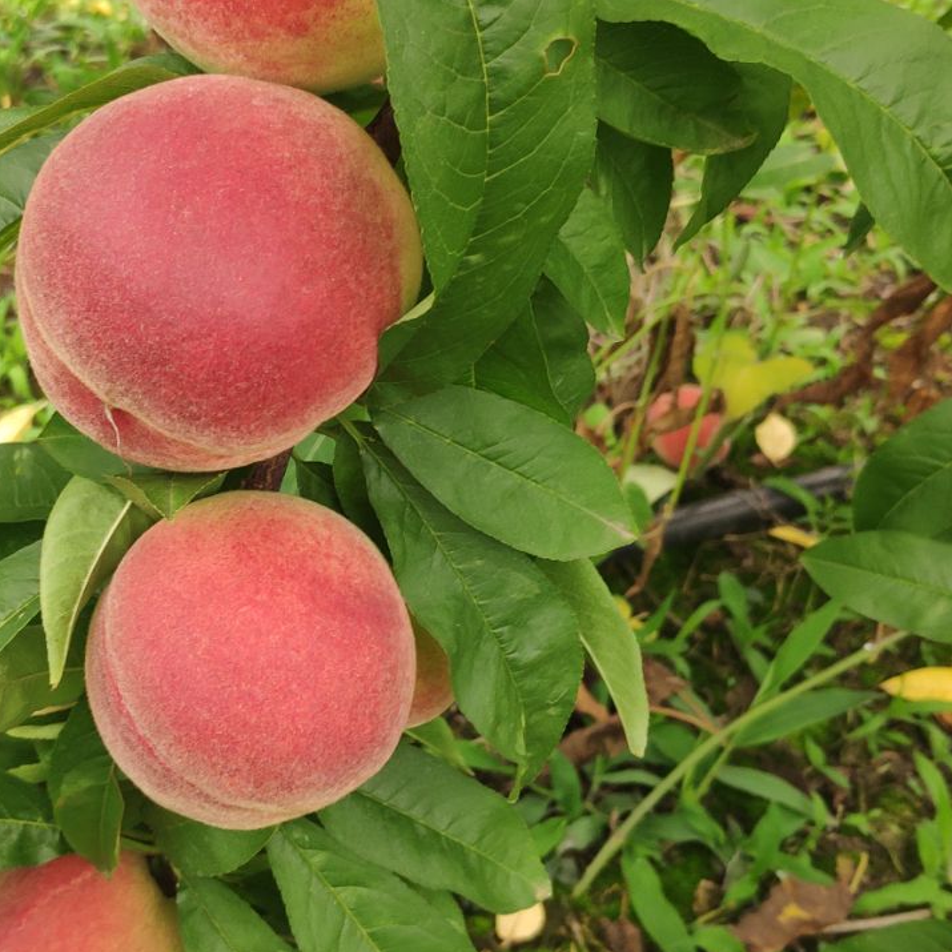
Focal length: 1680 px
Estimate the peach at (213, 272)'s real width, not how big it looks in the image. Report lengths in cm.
Roughly 7.1cm
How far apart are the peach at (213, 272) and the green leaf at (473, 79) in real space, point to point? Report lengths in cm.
Roughly 5.4cm
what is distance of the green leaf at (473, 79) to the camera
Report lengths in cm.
Roughly 27.1cm
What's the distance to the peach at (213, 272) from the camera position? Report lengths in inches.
Roughly 11.2in
